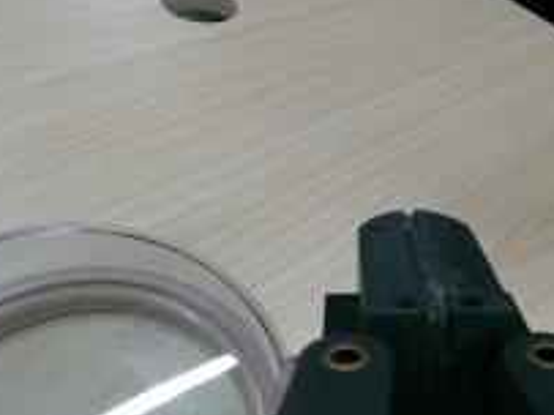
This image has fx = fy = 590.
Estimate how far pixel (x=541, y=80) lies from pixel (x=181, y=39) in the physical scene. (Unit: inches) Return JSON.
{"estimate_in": 9.6}

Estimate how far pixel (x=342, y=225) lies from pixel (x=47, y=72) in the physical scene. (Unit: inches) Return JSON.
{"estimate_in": 7.0}

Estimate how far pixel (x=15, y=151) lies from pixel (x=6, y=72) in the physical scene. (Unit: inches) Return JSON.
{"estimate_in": 2.5}

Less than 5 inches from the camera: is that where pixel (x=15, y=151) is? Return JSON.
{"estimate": false}

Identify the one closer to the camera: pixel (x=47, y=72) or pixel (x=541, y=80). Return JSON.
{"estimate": "pixel (x=47, y=72)"}

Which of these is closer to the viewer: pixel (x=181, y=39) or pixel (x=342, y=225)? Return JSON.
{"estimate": "pixel (x=342, y=225)"}

